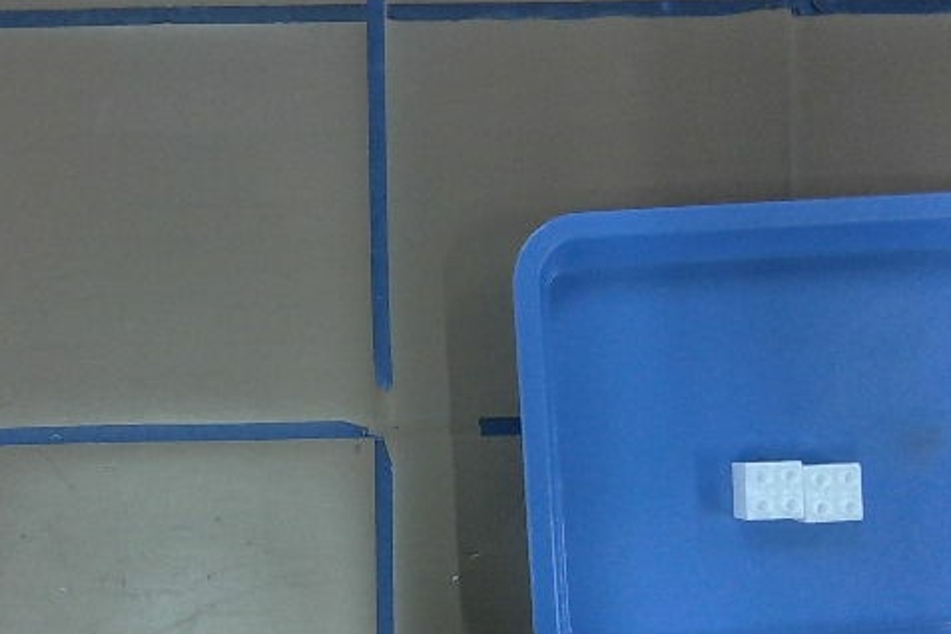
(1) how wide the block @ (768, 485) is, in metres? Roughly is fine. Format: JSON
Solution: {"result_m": 0.04}
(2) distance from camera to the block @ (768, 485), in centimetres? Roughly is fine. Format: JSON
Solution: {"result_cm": 51}
